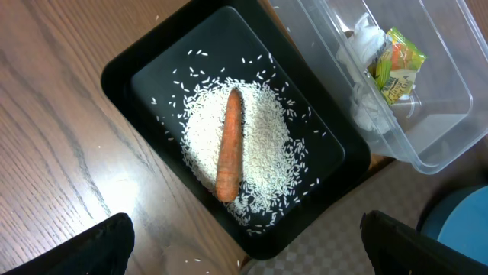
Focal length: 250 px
The black tray located at (122, 69): offset from the fingertips, in the hand frame? (Unit: m) Reply in plain English.
For the jaws to reach the black tray located at (122, 69), they need to travel 0.131m to the left, 0.022m up and 0.197m forward.
Which would be closer to the fingertips, the thin orange-brown sausage located at (228, 145) or the crumpled white tissue located at (366, 114)? Reply in plain English.
Out of the thin orange-brown sausage located at (228, 145) and the crumpled white tissue located at (366, 114), the TCP is closer to the thin orange-brown sausage.
